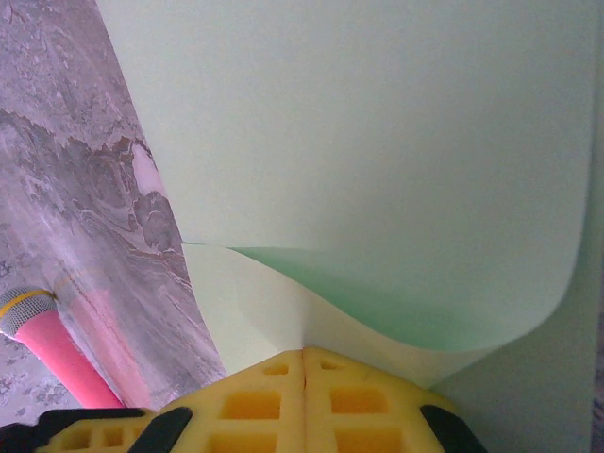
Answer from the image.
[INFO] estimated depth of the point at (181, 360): 16.8cm
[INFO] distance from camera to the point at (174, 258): 12.9cm
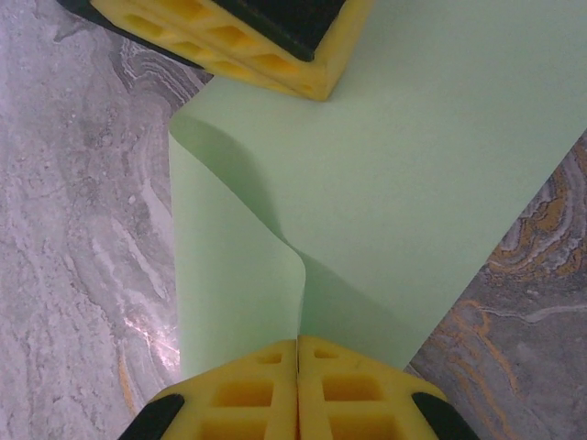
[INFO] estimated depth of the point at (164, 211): 11.6cm
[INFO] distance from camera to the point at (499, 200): 9.6cm
